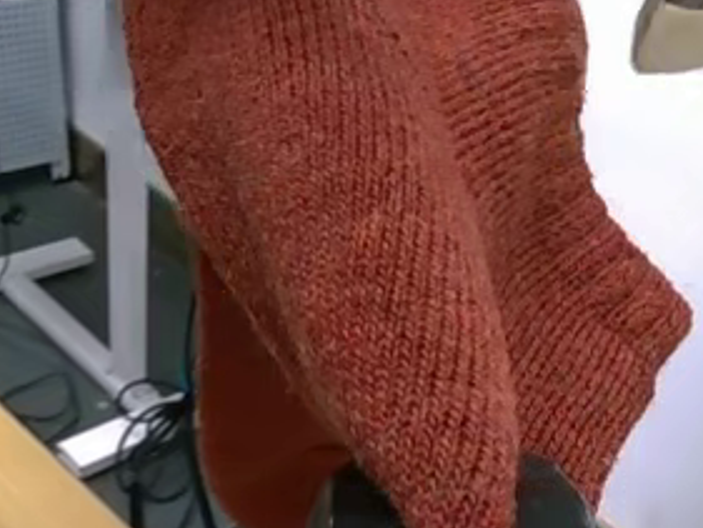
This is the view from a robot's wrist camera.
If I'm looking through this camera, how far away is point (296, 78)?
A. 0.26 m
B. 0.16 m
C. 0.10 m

C.

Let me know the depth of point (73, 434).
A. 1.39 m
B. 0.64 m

A.

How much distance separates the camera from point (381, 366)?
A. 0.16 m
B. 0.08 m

B.

